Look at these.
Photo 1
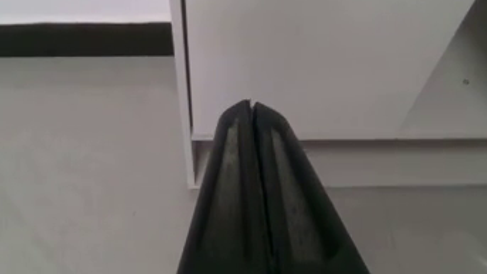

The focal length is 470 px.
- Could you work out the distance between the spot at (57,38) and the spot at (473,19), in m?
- 0.585m
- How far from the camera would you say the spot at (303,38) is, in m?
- 0.391m
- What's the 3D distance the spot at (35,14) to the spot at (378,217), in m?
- 0.558m
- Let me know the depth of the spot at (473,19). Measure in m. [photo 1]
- 0.618m
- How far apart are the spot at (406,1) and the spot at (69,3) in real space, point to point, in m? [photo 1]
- 0.473m
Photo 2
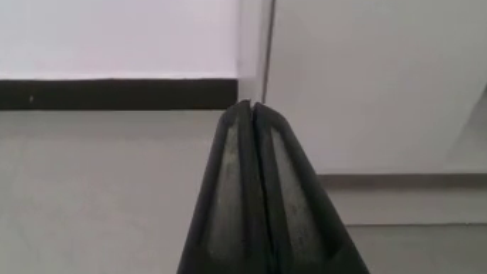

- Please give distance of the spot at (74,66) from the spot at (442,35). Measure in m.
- 0.539m
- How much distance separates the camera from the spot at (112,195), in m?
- 0.678m
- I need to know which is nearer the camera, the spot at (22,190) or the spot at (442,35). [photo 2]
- the spot at (442,35)
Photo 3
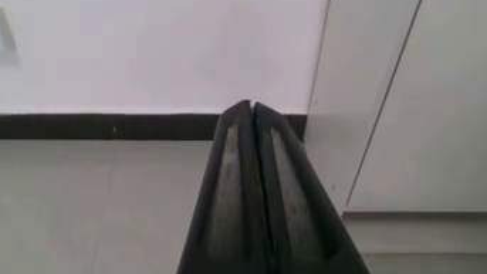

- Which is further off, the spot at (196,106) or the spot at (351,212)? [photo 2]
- the spot at (196,106)
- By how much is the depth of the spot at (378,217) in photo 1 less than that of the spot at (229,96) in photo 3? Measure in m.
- 0.194m
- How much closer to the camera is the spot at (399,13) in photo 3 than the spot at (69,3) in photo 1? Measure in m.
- 0.194m
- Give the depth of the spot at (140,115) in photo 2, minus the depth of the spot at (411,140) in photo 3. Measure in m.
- 0.246m
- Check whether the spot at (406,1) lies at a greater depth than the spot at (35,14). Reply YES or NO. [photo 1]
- NO
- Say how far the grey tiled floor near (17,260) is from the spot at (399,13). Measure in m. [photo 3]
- 0.637m
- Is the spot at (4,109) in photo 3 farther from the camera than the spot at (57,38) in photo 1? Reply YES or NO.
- YES
